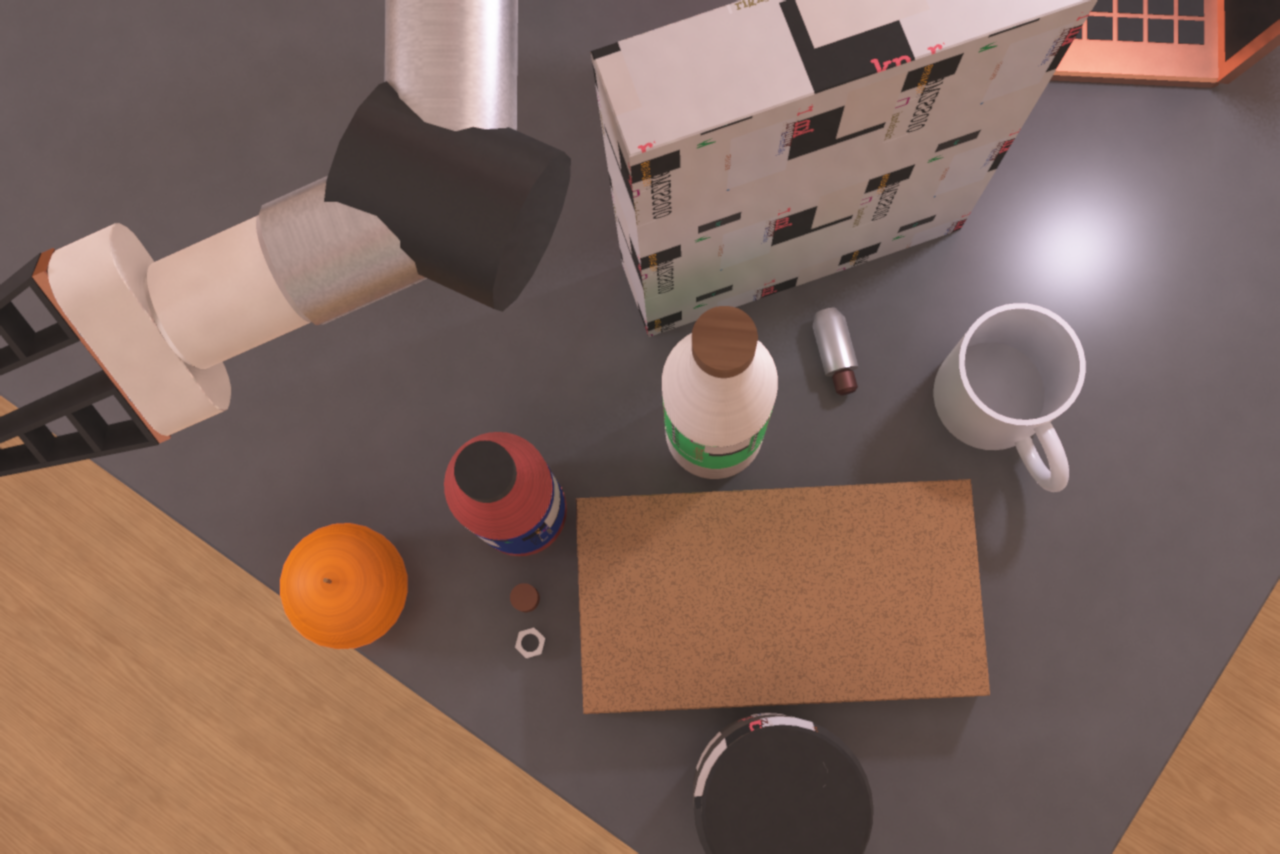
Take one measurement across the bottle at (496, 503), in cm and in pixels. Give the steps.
Actual size ≈ 5.3 cm
Opposite edges: (471, 530), (542, 458)
Size in the image = sqrt((542 - 471)^2 + (530 - 458)^2) = 101 px
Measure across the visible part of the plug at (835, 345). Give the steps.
Actual size ≈ 5.4 cm
Opposite edges: (825, 309), (848, 393)
Size in the image = sqrt((848 - 825)^2 + (393 - 309)^2) = 87 px
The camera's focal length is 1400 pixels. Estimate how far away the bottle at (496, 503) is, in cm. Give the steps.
Depth = focal length * actual size / size in the image = 1400 * 5.3 / 101 = 73.5 cm
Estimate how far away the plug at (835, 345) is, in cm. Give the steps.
Depth = focal length * actual size / size in the image = 1400 * 5.4 / 87 = 86.9 cm
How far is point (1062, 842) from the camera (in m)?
0.807
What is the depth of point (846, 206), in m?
0.745
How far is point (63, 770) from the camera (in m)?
1.562
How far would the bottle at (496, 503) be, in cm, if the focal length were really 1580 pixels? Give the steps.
Depth = focal length * actual size / size in the image = 1580 * 5.3 / 101 = 82.9 cm
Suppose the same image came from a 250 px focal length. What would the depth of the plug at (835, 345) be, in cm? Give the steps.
Depth = focal length * actual size / size in the image = 250 * 5.4 / 87 = 15.5 cm
